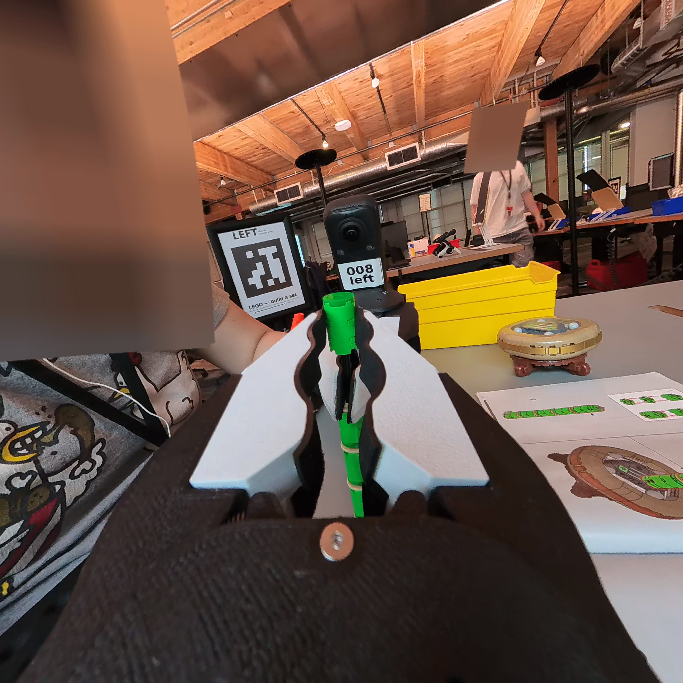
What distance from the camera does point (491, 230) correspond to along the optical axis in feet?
6.522

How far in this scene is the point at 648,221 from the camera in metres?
2.089

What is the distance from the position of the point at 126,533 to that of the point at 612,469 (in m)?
0.267

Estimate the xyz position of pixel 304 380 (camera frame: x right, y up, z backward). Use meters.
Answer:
(-0.013, -0.014, -0.100)

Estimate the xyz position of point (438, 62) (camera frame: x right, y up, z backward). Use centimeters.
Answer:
(145.0, 414.8, -429.5)

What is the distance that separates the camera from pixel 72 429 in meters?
0.238

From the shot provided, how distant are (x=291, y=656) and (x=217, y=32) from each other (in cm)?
380.0

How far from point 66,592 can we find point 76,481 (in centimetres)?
7.8

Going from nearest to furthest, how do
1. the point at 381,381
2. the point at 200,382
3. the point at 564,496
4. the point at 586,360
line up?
the point at 381,381, the point at 564,496, the point at 586,360, the point at 200,382

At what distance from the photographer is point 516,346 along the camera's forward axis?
0.341 metres

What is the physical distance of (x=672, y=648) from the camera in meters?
0.116

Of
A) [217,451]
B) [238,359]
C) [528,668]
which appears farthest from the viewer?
[238,359]

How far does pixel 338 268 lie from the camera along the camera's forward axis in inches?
10.40

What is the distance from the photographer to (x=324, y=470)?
26.9cm

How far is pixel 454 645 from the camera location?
0.039 metres

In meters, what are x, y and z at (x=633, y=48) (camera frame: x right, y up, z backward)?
(3.829, 3.829, -3.772)

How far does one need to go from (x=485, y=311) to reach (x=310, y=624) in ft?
1.601

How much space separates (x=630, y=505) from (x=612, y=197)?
146.03 inches

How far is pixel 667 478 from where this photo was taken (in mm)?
177

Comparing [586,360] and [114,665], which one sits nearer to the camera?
[114,665]

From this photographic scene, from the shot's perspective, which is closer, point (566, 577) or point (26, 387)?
point (566, 577)

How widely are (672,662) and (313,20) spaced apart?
3.605 m

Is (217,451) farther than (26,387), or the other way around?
(26,387)
